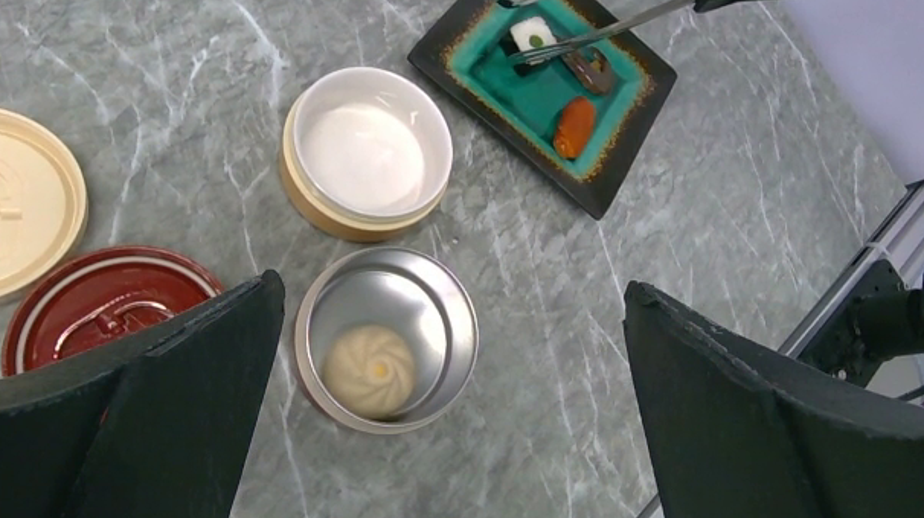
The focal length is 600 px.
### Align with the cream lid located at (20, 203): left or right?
left

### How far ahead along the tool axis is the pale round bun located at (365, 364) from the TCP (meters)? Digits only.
0.081

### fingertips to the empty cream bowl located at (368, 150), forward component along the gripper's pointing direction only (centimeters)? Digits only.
23.7

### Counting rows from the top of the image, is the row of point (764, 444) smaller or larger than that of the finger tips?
larger

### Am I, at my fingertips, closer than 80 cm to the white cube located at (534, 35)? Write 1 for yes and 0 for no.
1

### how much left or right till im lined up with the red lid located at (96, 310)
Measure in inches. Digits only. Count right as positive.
-8.5

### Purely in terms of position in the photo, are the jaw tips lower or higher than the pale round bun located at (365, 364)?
higher

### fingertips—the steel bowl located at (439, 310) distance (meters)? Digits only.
0.264

